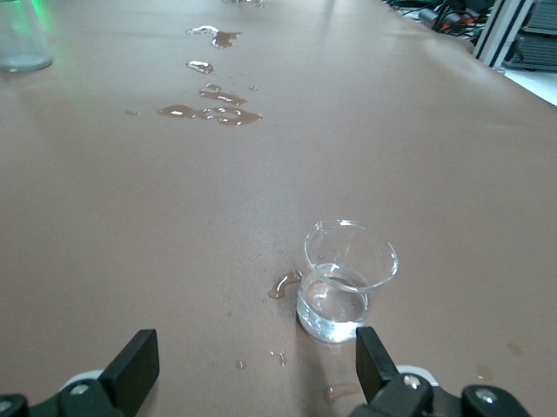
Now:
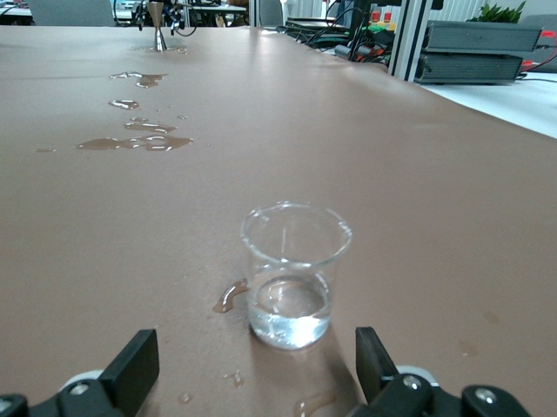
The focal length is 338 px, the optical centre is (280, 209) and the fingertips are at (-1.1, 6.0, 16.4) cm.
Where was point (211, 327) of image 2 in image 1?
[265, 309]
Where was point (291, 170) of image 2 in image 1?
[353, 163]
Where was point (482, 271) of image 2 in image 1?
[516, 300]
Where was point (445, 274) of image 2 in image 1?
[479, 297]
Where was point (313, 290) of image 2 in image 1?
[355, 295]
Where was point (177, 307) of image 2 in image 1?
[239, 287]
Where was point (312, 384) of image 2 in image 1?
[341, 374]
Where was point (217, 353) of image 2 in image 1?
[268, 333]
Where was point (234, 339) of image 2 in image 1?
[283, 323]
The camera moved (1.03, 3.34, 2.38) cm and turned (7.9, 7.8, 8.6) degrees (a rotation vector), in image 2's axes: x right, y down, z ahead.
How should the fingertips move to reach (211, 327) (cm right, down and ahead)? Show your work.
Same point in image 1: (265, 309)
Lens distortion: small
Corrected for the turn = (265, 309) rotated by (-7.9, -7.8, -8.6) degrees = (236, 369)
Shift in y = 369 - 327 = 42 px
Pixels from centre = 369 - 209 = 160 px
Depth = (focal length * move down - pixels from centre * move ahead) / shift = (338 * 3.34 - 160 * 2.38) / 42 = (1128.92 - 380.8) / 42 = 748.12 / 42 = 17.8 cm
Right of the camera = (x - centre x) * depth / focal length = (211 - 280) * 17.8 / 338 = -3.6 cm
Down from the camera = (y - centre y) * depth / focal length = (327 - 209) * 17.8 / 338 = 6.2 cm
Offset = (right, down, depth) - fingertips = (-3.6, 6.2, 17.8) - (-1.1, 6.0, 16.4) = (-2.5, 0.2, 1.4) cm
Between the fingers? maybe
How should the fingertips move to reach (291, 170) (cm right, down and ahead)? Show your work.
Same point in image 1: (353, 163)
Lens distortion: small
Corrected for the turn = (353, 163) rotated by (-7.9, -7.8, -8.6) degrees = (302, 204)
Shift in y = 204 - 170 = 34 px
Pixels from centre = 204 - 209 = -5 px
Depth = (focal length * move down - pixels from centre * move ahead) / shift = (338 * 3.34 - (-5) * 2.38) / 34 = (1128.92 - (-11.9)) / 34 = 1140.82 / 34 = 33.6 cm
Right of the camera = (x - centre x) * depth / focal length = (291 - 280) * 33.6 / 338 = 1.1 cm
Down from the camera = (y - centre y) * depth / focal length = (170 - 209) * 33.6 / 338 = -3.9 cm
Offset = (right, down, depth) - fingertips = (1.1, -3.9, 33.6) - (-1.1, 6.0, 16.4) = (2.2, -9.9, 17.2) cm
Between the fingers? no
